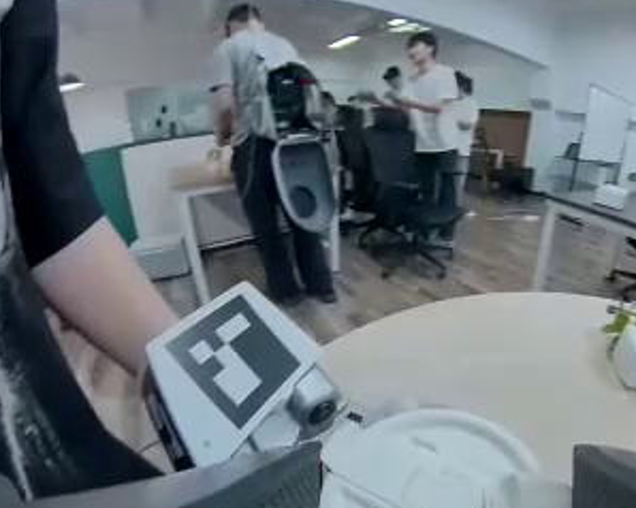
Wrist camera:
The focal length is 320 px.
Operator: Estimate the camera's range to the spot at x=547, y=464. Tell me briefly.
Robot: I'd say 0.22 m.
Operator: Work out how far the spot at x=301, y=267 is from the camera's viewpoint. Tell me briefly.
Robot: Roughly 2.11 m.
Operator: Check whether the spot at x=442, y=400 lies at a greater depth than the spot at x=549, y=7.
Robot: no
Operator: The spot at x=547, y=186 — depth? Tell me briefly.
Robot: Depth: 4.37 m.
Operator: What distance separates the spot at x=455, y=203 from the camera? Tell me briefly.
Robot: Maybe 2.37 m.
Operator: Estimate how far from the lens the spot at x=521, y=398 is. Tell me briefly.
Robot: Approximately 0.31 m.
